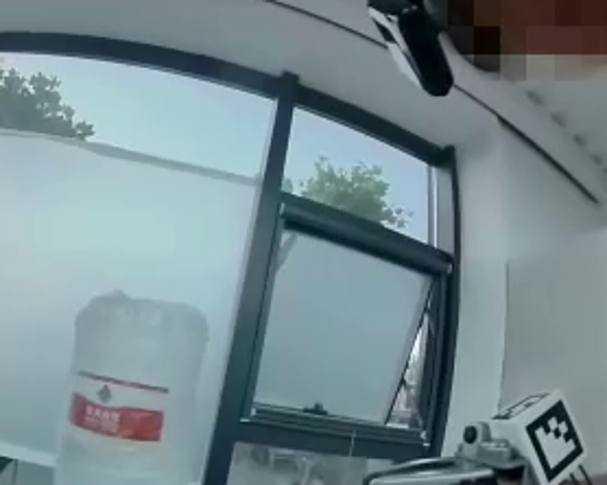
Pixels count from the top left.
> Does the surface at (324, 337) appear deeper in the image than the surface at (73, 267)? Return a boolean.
true
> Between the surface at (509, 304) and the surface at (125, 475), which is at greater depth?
the surface at (509, 304)
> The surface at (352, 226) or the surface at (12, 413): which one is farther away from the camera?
the surface at (352, 226)
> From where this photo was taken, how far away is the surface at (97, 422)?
41.8 cm
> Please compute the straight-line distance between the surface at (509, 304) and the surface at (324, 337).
75.9 cm
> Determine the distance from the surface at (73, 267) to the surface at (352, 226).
109.4 cm
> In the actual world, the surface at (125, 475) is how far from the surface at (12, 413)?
78.9 cm
